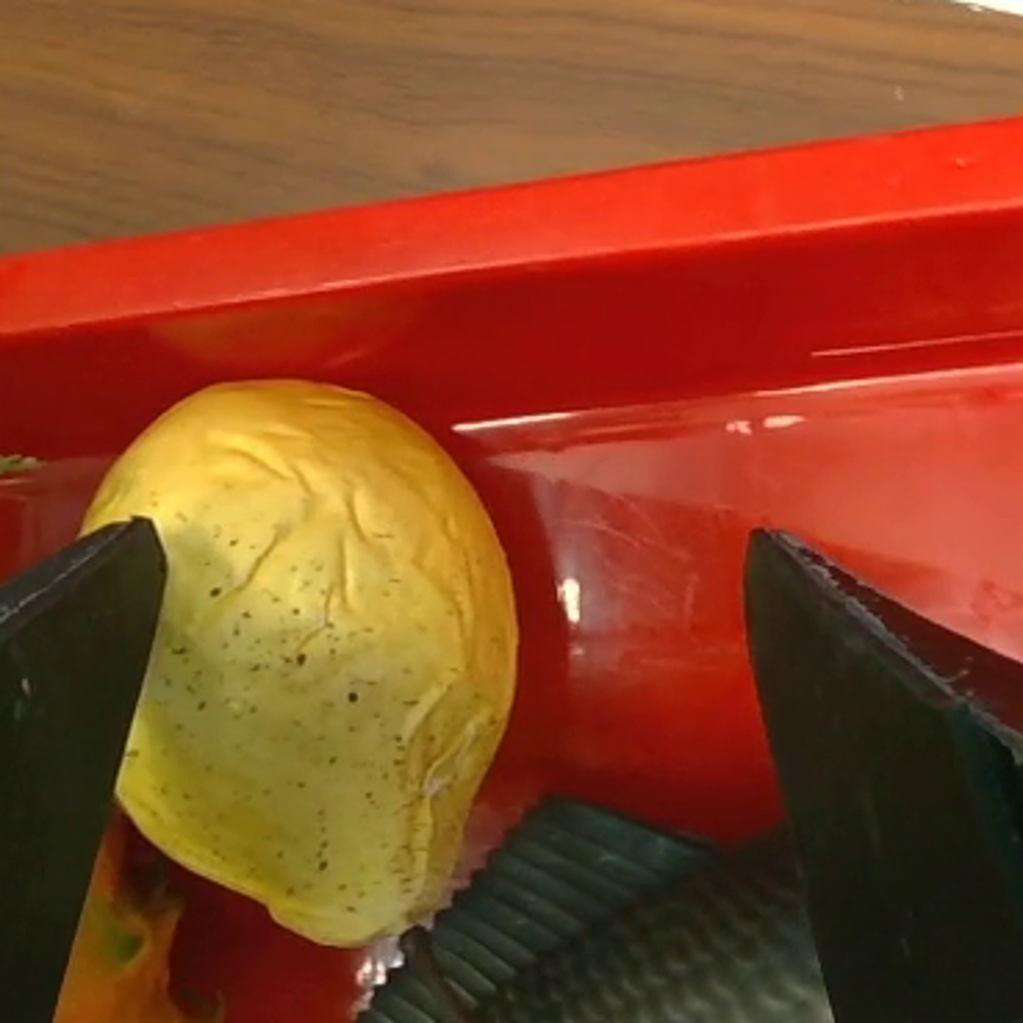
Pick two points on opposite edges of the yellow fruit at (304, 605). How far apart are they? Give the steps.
True size ≈ 8.4 cm
Edges: (274, 380), (349, 944)
Size in pixels = √((349 - 274)² + (944 - 380)²) = 569 px
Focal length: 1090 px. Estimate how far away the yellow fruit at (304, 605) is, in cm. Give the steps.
Distance from the camera = focal length × true size / size in pixels = 1090 × 8.4 / 569 = 16.1 cm
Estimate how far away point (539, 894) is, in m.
0.18
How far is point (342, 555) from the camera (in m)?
0.15
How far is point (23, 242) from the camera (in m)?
0.25
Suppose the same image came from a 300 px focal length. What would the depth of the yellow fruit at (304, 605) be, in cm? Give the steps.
Distance from the camera = focal length × true size / size in pixels = 300 × 8.4 / 569 = 4.4 cm
